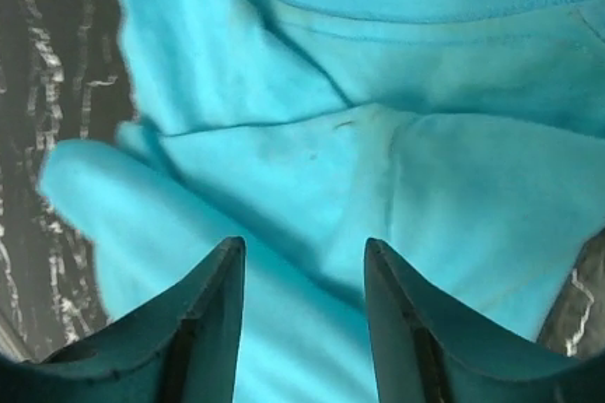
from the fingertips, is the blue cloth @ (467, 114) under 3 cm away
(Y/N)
N.
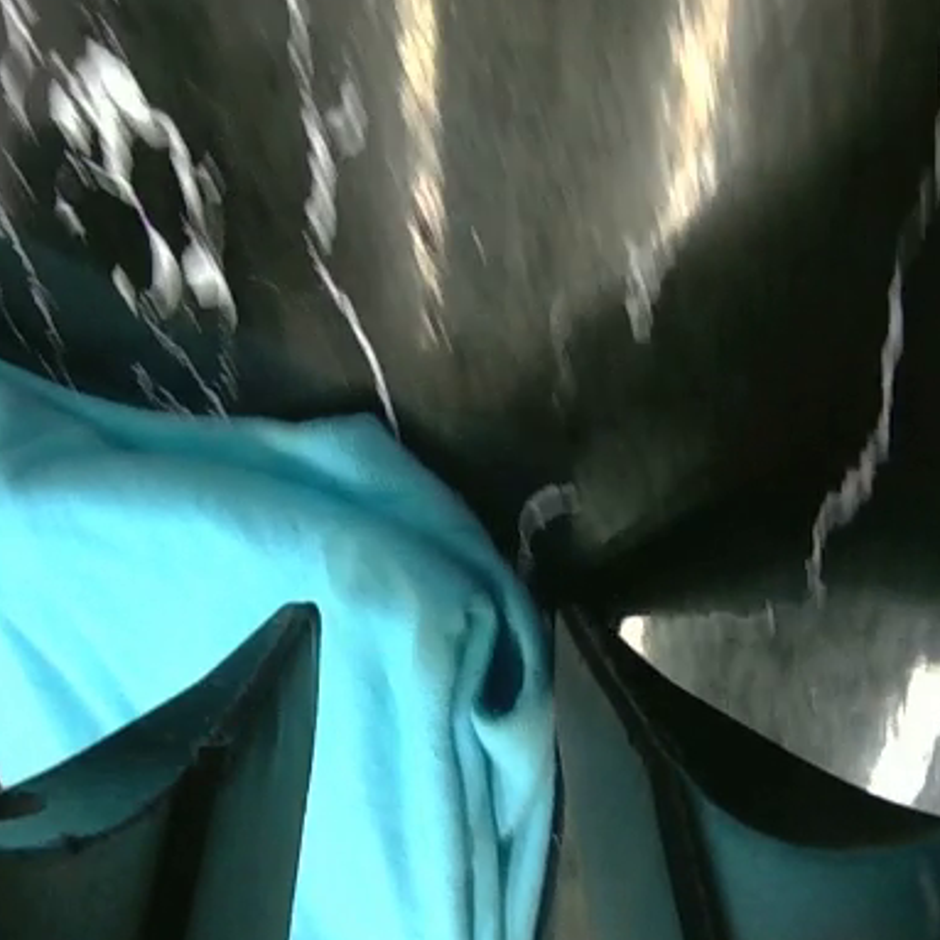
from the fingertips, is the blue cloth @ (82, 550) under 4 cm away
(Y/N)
N.
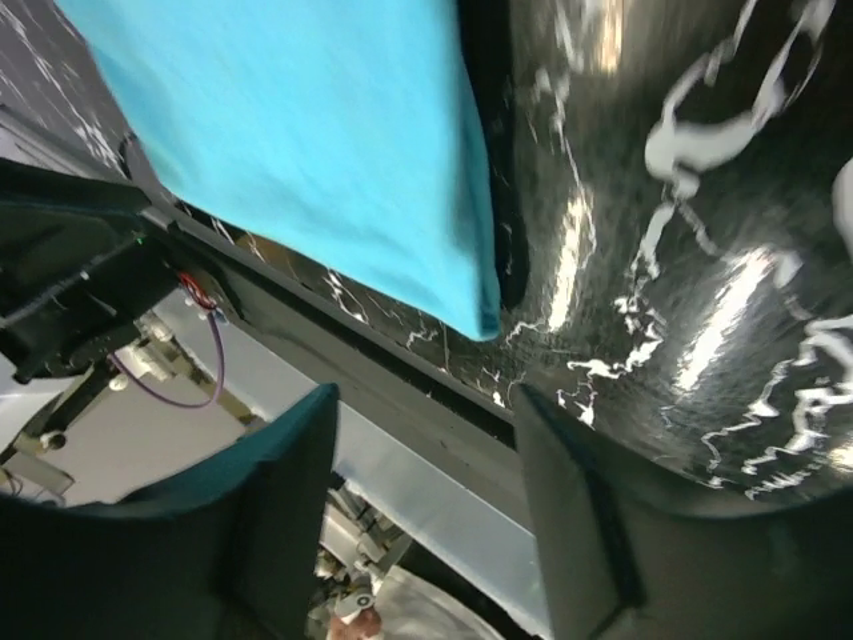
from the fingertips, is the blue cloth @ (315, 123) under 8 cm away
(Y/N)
N.
